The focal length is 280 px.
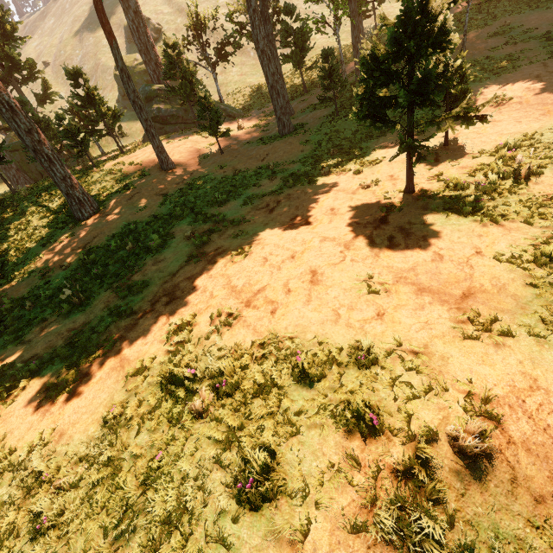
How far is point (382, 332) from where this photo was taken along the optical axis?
16.0ft

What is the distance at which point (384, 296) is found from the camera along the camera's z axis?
18.4 feet

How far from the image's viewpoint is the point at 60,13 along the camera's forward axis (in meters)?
61.6

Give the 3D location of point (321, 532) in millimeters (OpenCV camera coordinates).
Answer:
(483, 2729, 2945)

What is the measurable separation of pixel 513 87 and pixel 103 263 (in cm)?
2067

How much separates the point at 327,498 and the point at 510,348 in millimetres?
3553

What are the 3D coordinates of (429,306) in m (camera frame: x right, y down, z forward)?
(2.91, 0.56, 5.24)

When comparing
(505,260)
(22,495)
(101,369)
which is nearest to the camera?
(22,495)

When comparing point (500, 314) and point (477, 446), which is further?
point (500, 314)

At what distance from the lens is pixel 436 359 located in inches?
170

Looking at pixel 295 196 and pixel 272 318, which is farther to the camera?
pixel 295 196

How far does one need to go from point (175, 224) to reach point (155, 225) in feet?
4.05

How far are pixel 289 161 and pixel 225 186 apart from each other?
401 cm

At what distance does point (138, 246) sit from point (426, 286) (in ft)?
34.6

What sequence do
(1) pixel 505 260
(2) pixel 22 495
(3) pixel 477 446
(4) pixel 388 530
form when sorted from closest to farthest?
(4) pixel 388 530, (3) pixel 477 446, (2) pixel 22 495, (1) pixel 505 260

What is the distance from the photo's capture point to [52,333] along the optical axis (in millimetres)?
8594

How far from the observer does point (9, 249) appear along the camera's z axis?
13.3 metres

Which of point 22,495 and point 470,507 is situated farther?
point 22,495

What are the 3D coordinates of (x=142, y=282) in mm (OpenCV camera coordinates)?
(-4427, 214, 9109)

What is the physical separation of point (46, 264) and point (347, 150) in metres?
15.7

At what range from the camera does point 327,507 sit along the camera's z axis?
120 inches

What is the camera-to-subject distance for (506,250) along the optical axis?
19.7 feet

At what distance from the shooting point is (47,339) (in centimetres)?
841
